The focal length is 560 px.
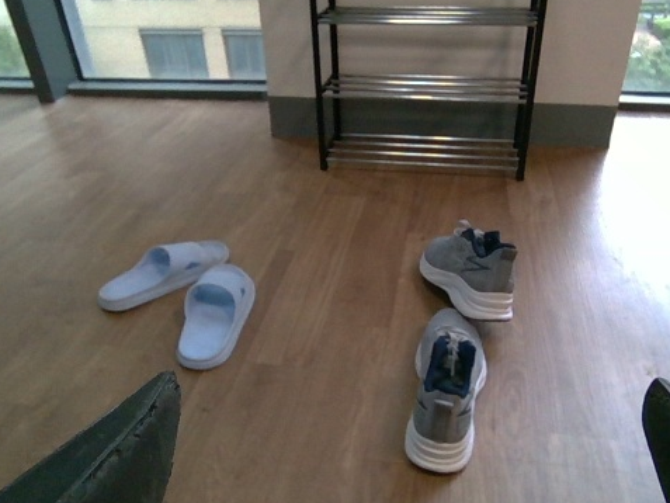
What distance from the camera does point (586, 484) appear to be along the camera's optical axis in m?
0.65

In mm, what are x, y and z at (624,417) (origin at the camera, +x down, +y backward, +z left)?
(226, -728, -393)

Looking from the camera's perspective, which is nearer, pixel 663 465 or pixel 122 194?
pixel 663 465

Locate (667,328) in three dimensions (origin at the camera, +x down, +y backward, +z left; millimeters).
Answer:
(125, -874, -542)

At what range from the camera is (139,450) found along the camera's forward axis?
0.277 ft

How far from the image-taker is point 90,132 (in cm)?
173.5

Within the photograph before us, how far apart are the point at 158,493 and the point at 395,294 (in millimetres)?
905

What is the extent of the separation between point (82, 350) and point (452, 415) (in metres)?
0.60

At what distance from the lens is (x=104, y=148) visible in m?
1.62

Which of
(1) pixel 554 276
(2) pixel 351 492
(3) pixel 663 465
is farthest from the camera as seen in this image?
(1) pixel 554 276

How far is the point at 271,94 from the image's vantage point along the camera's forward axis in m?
1.60

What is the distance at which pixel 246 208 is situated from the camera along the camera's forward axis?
4.213 ft

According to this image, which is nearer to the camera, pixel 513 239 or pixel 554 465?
pixel 554 465

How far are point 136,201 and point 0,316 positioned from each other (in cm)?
43.3

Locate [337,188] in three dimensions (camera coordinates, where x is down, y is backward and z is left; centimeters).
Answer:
(-15.0, -135.6, -0.8)

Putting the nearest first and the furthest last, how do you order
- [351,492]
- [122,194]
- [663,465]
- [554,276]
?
[663,465], [351,492], [554,276], [122,194]

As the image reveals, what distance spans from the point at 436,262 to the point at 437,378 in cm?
32.1

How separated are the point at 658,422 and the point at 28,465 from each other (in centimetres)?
78.9

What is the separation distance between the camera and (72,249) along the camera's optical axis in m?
1.16

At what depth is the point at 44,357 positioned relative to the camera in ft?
2.93

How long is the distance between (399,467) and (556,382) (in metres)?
0.28

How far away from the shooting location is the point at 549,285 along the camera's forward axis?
98.1 cm

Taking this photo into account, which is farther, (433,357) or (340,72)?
(340,72)
